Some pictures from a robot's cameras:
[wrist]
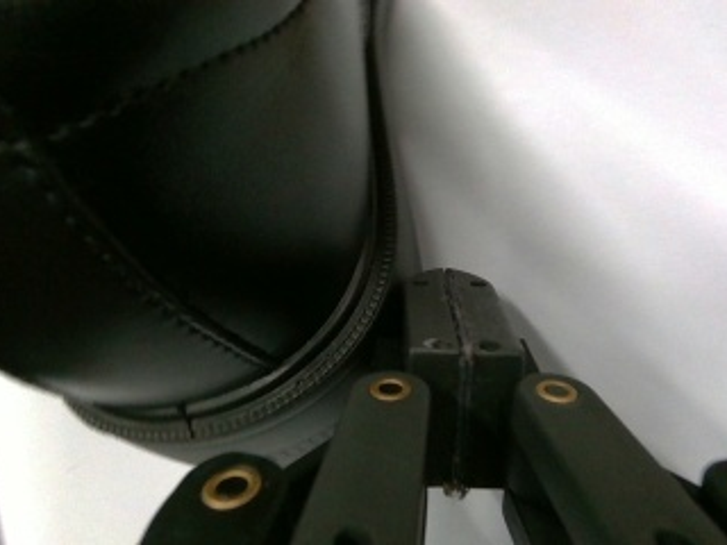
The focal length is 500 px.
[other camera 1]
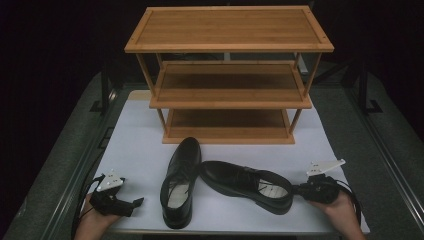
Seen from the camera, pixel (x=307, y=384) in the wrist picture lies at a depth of 3.4 inches.
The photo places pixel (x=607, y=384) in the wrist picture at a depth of 4.9 inches.
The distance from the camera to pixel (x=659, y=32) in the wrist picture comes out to 5.9 inches.
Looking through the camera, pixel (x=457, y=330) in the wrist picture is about 3.3 inches away.
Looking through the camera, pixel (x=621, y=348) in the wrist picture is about 5.0 inches away.
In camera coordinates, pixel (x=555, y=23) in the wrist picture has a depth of 6.4 inches.
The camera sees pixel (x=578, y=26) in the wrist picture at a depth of 6.3 inches.
